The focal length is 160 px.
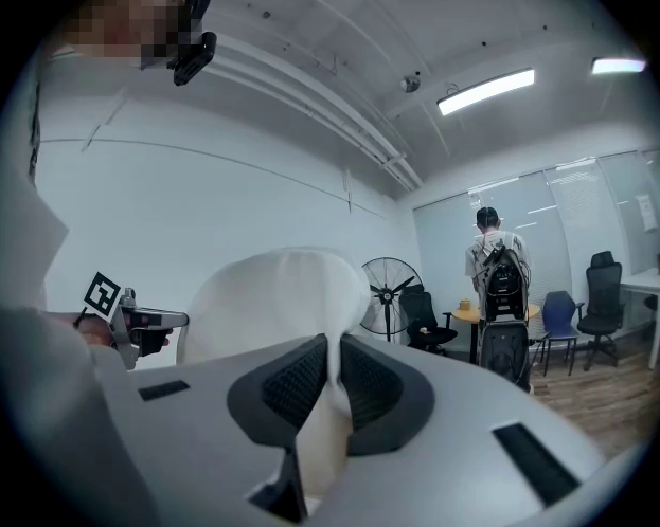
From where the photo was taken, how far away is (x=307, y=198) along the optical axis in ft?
4.81

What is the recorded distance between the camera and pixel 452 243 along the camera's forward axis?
2.08 m

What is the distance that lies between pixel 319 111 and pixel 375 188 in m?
1.52

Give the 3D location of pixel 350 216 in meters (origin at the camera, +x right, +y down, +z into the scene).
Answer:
(0.237, -0.559, 1.839)

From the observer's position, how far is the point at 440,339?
1.61 metres

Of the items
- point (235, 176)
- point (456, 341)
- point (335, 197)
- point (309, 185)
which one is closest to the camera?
point (235, 176)

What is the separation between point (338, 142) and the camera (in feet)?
6.58

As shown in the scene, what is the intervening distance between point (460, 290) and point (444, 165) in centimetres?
207.4

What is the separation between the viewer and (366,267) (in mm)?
1649

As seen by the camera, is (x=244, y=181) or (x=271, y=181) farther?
(x=271, y=181)

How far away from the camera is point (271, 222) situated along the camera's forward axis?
119.7cm

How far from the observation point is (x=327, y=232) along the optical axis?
1.57 m

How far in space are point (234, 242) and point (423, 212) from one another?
2788mm

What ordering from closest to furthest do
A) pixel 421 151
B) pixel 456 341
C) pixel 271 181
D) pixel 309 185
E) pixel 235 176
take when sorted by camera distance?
1. pixel 235 176
2. pixel 271 181
3. pixel 309 185
4. pixel 456 341
5. pixel 421 151

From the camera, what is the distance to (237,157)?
105.5 centimetres

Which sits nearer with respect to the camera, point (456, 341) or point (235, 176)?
point (235, 176)

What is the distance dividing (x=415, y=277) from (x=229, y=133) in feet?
7.26

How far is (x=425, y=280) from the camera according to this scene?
243.4cm

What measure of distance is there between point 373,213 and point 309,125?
1485mm

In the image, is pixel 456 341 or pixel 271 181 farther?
pixel 456 341

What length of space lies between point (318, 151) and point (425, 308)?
2638mm

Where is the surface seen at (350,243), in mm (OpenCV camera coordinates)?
(222, -217, 1750)

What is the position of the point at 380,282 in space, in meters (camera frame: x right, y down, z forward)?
(0.539, 0.198, 1.646)
